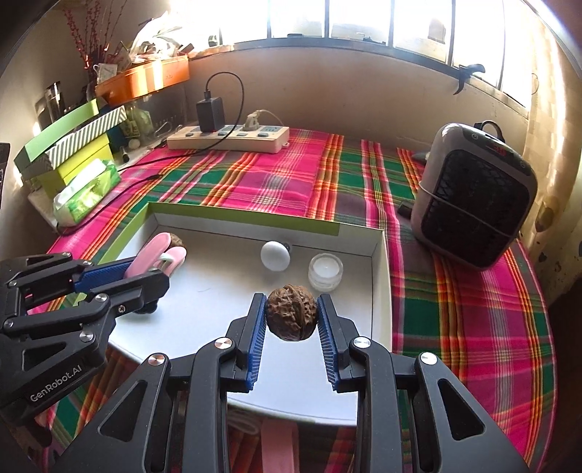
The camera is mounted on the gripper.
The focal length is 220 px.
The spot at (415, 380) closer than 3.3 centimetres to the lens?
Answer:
no
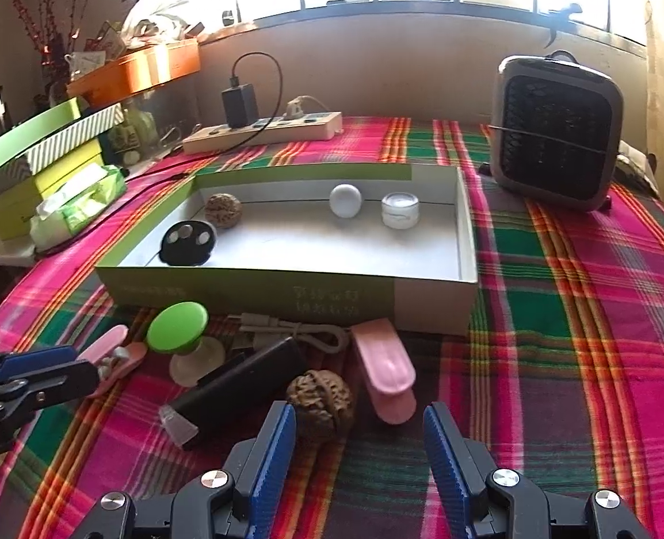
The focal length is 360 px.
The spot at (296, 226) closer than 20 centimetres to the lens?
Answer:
no
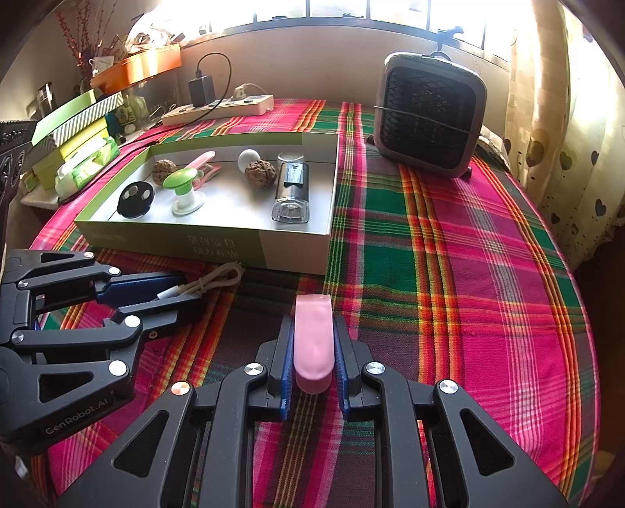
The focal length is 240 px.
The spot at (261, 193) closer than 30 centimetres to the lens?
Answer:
yes
